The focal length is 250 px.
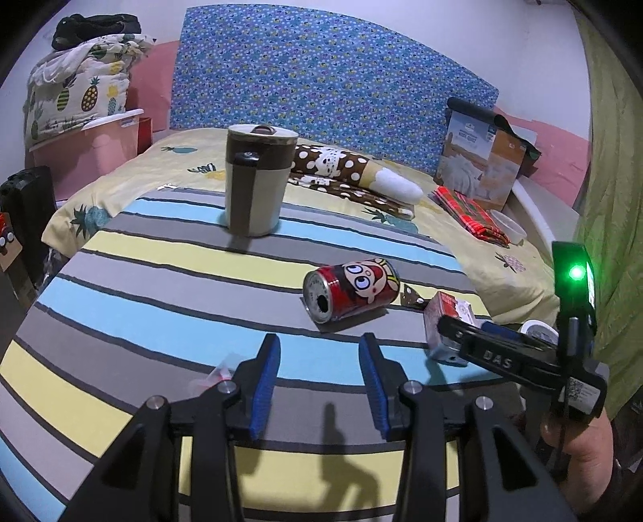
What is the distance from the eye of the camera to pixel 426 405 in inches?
2.64

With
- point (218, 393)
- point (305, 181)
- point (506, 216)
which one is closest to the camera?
point (218, 393)

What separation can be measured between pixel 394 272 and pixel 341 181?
21.33 inches

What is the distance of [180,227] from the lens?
0.293 m

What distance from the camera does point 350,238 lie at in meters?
0.368

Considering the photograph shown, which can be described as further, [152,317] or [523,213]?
[523,213]

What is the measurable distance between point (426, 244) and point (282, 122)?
44.30 inches

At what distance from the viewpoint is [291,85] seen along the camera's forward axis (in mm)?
1008

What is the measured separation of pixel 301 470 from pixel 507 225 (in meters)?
1.396

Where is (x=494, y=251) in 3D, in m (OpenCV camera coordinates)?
(0.644, -0.094, 0.735)

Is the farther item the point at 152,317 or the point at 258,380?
the point at 152,317

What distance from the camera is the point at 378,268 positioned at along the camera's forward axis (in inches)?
9.20

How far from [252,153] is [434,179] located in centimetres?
146.7

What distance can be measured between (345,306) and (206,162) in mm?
763

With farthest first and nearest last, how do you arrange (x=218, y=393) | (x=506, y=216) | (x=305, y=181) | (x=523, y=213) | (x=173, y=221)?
(x=506, y=216), (x=523, y=213), (x=305, y=181), (x=173, y=221), (x=218, y=393)

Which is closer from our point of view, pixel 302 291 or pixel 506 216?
pixel 302 291

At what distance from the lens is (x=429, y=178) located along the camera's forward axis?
51.27 inches

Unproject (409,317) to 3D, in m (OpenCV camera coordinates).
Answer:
(0.102, 0.046, 0.264)

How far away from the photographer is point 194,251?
0.867 feet

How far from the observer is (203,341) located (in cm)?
18.4

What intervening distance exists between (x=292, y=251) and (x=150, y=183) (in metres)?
0.495

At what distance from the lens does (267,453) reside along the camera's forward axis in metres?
0.131

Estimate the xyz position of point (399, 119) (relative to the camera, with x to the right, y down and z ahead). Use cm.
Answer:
(46.0, -89.8, 115.1)
